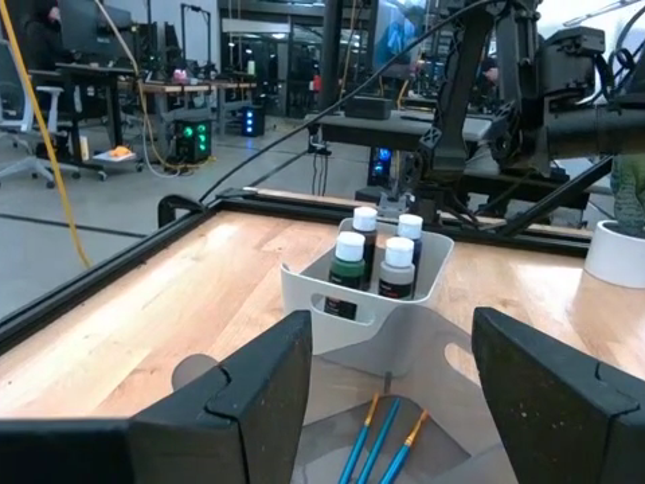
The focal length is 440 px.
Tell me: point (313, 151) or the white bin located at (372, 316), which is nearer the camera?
The white bin located at (372, 316)
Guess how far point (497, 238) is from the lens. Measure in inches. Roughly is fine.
29 inches
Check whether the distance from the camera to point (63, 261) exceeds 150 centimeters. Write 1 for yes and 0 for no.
1
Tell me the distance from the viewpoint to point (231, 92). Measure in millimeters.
5055 millimeters
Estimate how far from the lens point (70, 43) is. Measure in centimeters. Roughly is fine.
363 centimeters
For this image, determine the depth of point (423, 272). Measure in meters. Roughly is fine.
0.52 meters
